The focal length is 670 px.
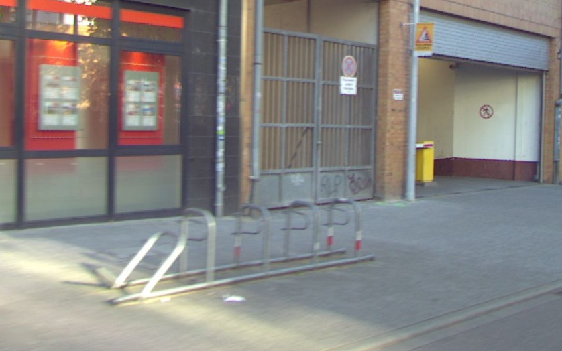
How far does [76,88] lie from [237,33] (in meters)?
2.74

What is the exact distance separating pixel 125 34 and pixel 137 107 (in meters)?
1.43

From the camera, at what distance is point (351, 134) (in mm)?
14043

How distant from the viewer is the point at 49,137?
883 cm

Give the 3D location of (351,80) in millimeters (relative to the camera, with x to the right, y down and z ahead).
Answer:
(1336, -1766, 12827)

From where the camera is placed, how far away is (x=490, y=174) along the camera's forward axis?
19.4 metres

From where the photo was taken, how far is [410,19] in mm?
13235

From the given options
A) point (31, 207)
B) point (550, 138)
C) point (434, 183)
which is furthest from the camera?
point (550, 138)

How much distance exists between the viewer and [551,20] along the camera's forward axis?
18025 millimetres

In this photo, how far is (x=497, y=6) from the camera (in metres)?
16.0

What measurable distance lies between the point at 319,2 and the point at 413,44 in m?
2.34

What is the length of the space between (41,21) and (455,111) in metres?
13.3

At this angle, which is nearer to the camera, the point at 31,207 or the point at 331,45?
the point at 31,207

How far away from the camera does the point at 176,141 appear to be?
9.85 m

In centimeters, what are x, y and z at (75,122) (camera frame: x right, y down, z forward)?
(-282, -70, 895)

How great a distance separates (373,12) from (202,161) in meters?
5.49

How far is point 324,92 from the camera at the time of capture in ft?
40.8

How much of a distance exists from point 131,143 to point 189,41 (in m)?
1.75

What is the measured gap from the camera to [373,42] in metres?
13.3

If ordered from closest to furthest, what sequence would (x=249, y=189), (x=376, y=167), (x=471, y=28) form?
(x=249, y=189)
(x=376, y=167)
(x=471, y=28)

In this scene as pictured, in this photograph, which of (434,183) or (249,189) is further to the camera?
(434,183)

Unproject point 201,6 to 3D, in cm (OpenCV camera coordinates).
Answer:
(-121, -246, 985)

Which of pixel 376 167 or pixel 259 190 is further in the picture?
pixel 376 167
